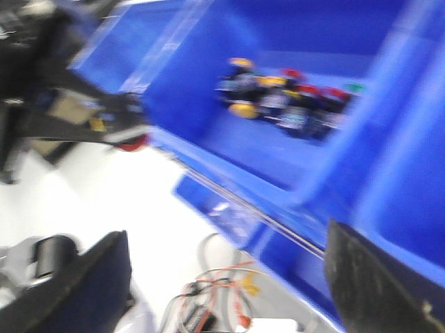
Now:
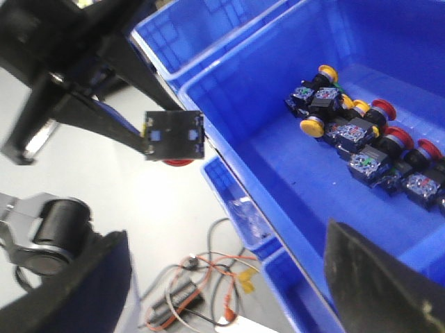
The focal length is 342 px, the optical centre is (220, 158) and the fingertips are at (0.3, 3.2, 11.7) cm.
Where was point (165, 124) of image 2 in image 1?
[113, 106]
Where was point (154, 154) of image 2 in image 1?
[109, 129]
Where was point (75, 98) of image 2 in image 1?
[36, 114]
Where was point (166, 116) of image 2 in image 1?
[112, 100]
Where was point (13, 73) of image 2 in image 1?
out of view
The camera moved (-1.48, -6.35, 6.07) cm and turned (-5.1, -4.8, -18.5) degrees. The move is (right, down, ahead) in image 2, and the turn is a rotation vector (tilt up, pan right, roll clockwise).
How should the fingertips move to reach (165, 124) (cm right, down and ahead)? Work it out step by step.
Same point in image 1: (113, 106)
Lens distortion: small
With the camera's turn undone = (113, 106) rotated by (5.1, 4.8, 18.5) degrees = (168, 49)
Disparity in y = 49 - 124 = -75 px
Pixels from centre = 49 - 158 = -109 px
Depth = (focal length * move down - pixels from centre * move ahead) / disparity = (342 * (-6.35) - (-109) * 6.07) / (-75) = (-2171.7 - (-661.63)) / (-75) = -1510.07 / (-75) = 20.1 cm
Right of the camera = (x - centre x) * depth / focal length = (165 - 220) * 20.1 / 342 = -3.2 cm
Down from the camera = (y - centre y) * depth / focal length = (124 - 158) * 20.1 / 342 = -2.0 cm
From the fingertips = (right, down, depth) - fingertips = (-3.2, -2.0, 20.1) - (0.3, 3.2, 11.7) = (-3.5, -5.2, 8.4) cm
Is that point where the fingertips would close? no
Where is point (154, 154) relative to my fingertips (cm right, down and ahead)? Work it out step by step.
Same point in image 1: (109, 129)
Lens distortion: small
With the camera's turn undone = (109, 129) rotated by (5.1, 4.8, 18.5) degrees = (158, 70)
Disparity in y = 70 - 154 = -84 px
Pixels from centre = 70 - 158 = -88 px
Depth = (focal length * move down - pixels from centre * move ahead) / disparity = (342 * (-6.35) - (-88) * 6.07) / (-84) = (-2171.7 - (-534.16)) / (-84) = -1637.54 / (-84) = 19.5 cm
Right of the camera = (x - centre x) * depth / focal length = (154 - 220) * 19.5 / 342 = -3.8 cm
Down from the camera = (y - centre y) * depth / focal length = (154 - 158) * 19.5 / 342 = -0.2 cm
From the fingertips = (right, down, depth) - fingertips = (-3.8, -0.2, 19.5) - (0.3, 3.2, 11.7) = (-4.1, -3.4, 7.8) cm
Is that point where the fingertips would close? no
